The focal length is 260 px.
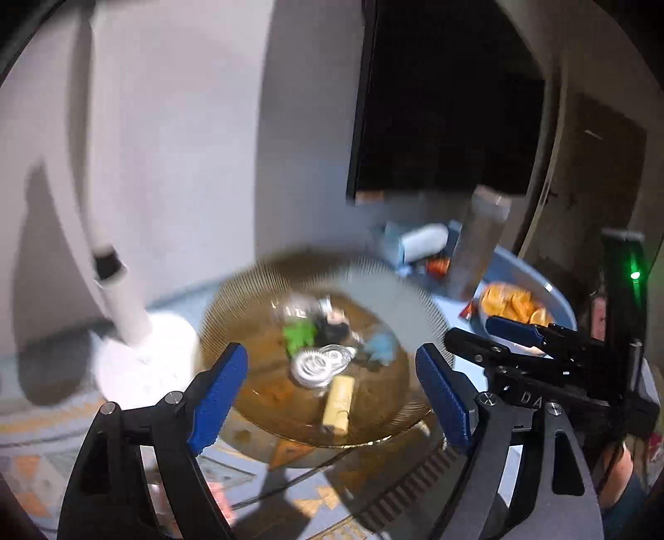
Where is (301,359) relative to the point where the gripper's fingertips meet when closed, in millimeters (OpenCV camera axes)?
(-31, 56, 144)

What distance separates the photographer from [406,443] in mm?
217

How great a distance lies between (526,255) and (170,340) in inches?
76.43

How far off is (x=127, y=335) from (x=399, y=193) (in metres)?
0.415

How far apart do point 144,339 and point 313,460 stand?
0.804ft

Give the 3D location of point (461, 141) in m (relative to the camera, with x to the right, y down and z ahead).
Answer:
(0.231, -0.237, 0.357)

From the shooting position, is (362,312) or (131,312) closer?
(131,312)

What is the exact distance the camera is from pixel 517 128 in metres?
0.455

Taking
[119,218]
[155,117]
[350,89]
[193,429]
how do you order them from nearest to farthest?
1. [193,429]
2. [155,117]
3. [119,218]
4. [350,89]

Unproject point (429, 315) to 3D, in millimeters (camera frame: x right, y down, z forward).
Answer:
(124, 48, 299)

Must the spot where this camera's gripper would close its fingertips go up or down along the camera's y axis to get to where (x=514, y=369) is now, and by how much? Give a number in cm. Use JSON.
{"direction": "down", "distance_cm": 1.9}

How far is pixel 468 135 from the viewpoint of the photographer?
0.359 metres

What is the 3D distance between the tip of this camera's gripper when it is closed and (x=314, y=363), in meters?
0.151

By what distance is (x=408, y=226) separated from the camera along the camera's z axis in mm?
506

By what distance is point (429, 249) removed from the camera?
49.6 cm

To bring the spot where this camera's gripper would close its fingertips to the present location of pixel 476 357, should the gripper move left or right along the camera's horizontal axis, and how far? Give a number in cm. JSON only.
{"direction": "right", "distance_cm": 9.7}

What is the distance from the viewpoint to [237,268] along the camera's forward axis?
0.385 meters

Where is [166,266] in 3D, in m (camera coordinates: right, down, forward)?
(-0.230, -0.016, 0.309)

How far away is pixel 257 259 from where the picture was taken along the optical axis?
400 millimetres

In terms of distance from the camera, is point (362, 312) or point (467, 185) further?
point (467, 185)

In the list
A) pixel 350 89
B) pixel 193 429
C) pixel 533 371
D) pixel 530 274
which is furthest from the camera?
pixel 530 274

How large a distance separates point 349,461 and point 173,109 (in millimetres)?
421

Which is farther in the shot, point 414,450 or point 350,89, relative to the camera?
point 350,89

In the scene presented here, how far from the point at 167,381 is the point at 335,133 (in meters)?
0.403

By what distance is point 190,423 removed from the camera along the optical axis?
0.062 metres

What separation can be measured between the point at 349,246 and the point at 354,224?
0.162 feet

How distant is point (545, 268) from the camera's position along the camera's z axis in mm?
1292
